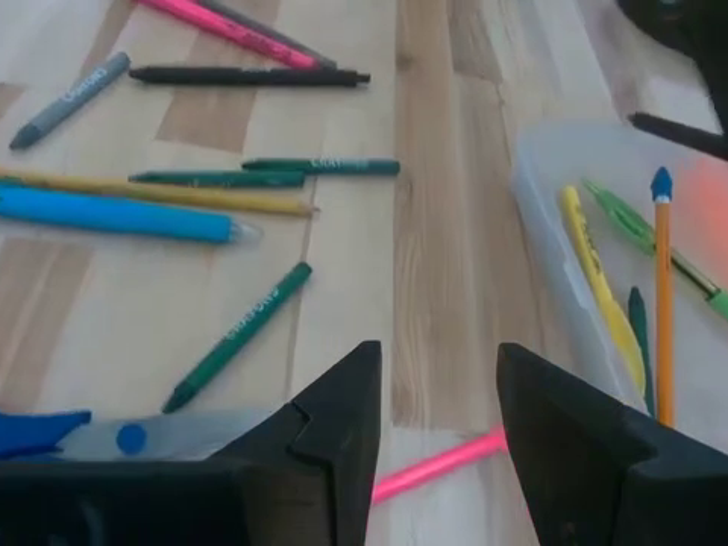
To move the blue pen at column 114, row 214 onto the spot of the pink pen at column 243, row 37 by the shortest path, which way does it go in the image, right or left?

Right.

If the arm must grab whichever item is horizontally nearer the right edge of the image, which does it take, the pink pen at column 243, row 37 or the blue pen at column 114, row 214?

The pink pen.

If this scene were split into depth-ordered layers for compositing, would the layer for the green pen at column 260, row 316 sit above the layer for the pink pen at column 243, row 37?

Yes.

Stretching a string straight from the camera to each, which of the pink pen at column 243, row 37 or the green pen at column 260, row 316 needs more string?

The pink pen.

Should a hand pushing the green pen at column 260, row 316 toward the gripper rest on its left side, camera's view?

Yes.

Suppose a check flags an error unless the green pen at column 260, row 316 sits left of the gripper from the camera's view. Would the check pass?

Yes.

